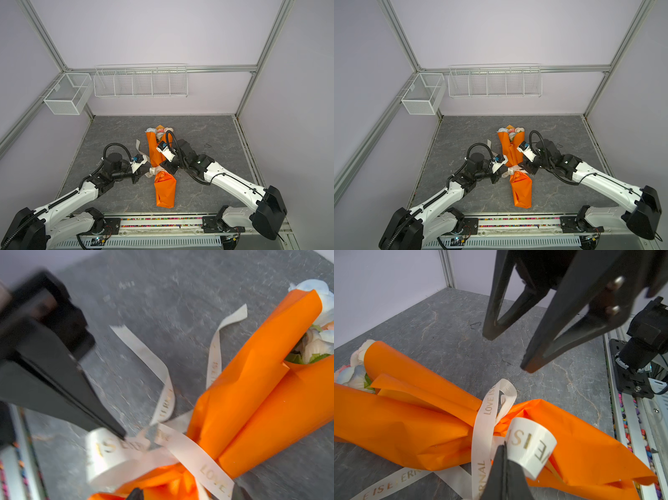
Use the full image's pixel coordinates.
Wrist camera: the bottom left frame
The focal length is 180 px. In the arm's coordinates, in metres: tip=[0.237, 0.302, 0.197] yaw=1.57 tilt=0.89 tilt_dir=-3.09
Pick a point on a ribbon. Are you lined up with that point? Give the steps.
Ribbon: at (194, 459)
Going straight down, the gripper lands at: (193, 488)
Error right in the picture ≈ 0.003 m
Error up in the picture ≈ 0.027 m
Picture right, in the arm's axes = (cos(yaw), sin(yaw)) = (cos(1.57), sin(1.57)) = (0.001, 1.000)
Picture up, in the arm's axes = (-sin(yaw), cos(yaw)) = (-1.000, 0.001)
Move = error right · picture right + error up · picture up = 0.003 · (0.001, 1.000) + 0.027 · (-1.000, 0.001) = (-0.027, 0.003) m
Target = tip + move = (0.237, 0.302) + (-0.027, 0.003) = (0.210, 0.305) m
Distance to move = √((-0.027)² + 0.003²) = 0.027 m
Lined up (within 0.02 m)? 0.027 ≥ 0.02, so no
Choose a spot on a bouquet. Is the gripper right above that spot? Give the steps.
Bouquet: at (327, 342)
Going straight down, the gripper lands at: (193, 488)
Error right in the picture ≈ 0.185 m
Error up in the picture ≈ 0.166 m
Picture right, in the arm's axes = (cos(yaw), sin(yaw)) = (cos(1.57), sin(1.57)) = (0.001, 1.000)
Picture up, in the arm's axes = (-sin(yaw), cos(yaw)) = (-1.000, 0.001)
Move = error right · picture right + error up · picture up = 0.185 · (0.001, 1.000) + 0.166 · (-1.000, 0.001) = (-0.166, 0.185) m
Target = tip + move = (0.237, 0.302) + (-0.166, 0.185) = (0.071, 0.487) m
Distance to move = √((-0.166)² + 0.185²) = 0.249 m
Lined up (within 0.02 m)? 0.249 ≥ 0.02, so no
